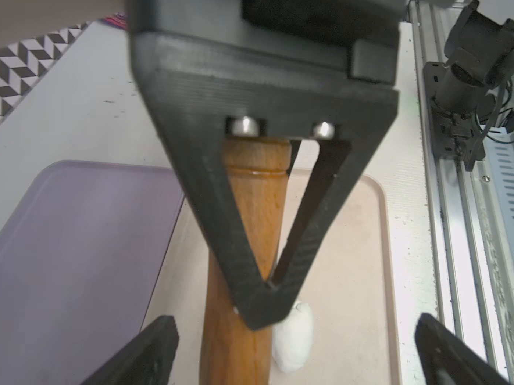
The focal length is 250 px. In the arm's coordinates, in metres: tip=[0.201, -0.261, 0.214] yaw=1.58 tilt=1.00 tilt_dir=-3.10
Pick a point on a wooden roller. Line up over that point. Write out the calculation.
Wooden roller: pixel (261, 220)
Spot straight below the gripper: (268, 308)
Offset right in the image ~ -0.001 m
Offset up in the image ~ 0.024 m
Image right, in the arm's axes = (cos(yaw), sin(yaw)) = (cos(1.58), sin(1.58)) = (-0.009, 1.000)
Image up, in the arm's axes = (-sin(yaw), cos(yaw)) = (-1.000, -0.009)
Move = offset right * image right + offset up * image up = -0.001 * (-0.009, 1.000) + 0.024 * (-1.000, -0.009) = (-0.024, -0.001) m
Goal = tip + move = (0.201, -0.261) + (-0.024, -0.001) = (0.177, -0.262) m
Distance to move = sqrt((-0.024)**2 + (-0.001)**2) = 0.024 m
Already lined up (within 0.02 m)? 0.024 >= 0.02, so no
